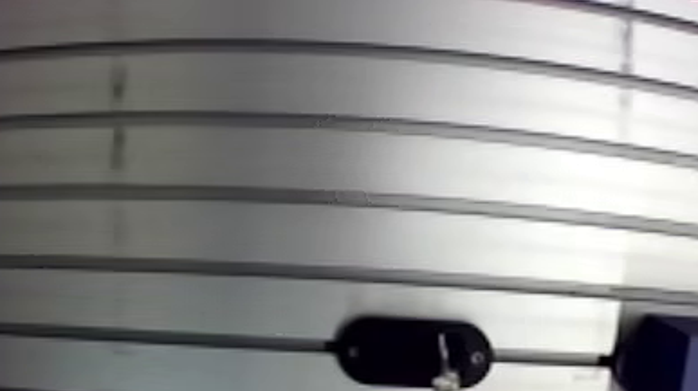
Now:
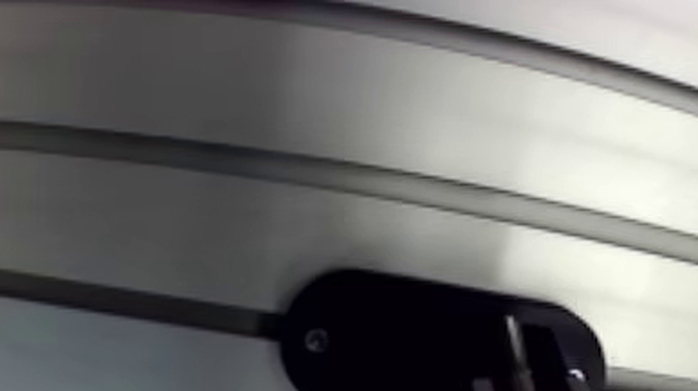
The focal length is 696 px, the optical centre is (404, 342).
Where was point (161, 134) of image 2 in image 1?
[272, 262]
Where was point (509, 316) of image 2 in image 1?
[440, 333]
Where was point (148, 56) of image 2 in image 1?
[260, 225]
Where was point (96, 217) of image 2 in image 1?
[243, 303]
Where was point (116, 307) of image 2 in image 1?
[256, 345]
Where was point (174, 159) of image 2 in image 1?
[278, 272]
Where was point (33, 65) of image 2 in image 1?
[200, 231]
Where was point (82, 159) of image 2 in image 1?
[233, 276]
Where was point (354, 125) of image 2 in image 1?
[363, 250]
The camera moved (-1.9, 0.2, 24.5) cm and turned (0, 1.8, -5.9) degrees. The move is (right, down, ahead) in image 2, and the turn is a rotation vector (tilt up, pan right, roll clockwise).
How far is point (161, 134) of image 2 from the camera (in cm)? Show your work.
Match in image 1: (272, 262)
Lens distortion: too large to triangulate
Depth by eye ≈ 19.8 cm
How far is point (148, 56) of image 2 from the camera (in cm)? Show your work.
Match in image 1: (260, 225)
Lens distortion: too large to triangulate
Depth by eye ≈ 19.1 cm
